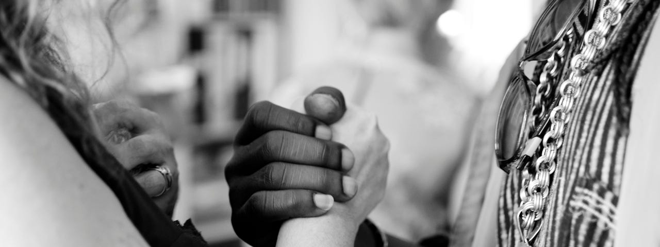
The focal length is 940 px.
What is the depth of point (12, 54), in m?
0.451
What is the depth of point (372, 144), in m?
0.655
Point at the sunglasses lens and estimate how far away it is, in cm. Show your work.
Position in the image: (511, 120)
Opposite edges: (503, 159), (520, 79)
Apparent size = √((520 − 503)² + (159 − 79)²) = 82 px
Real size ≈ 4.8 cm
Distance from the camera = focal length × real size ÷ apparent size = 940 × 4.8 ÷ 82 = 55.0 cm
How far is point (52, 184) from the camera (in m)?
0.442
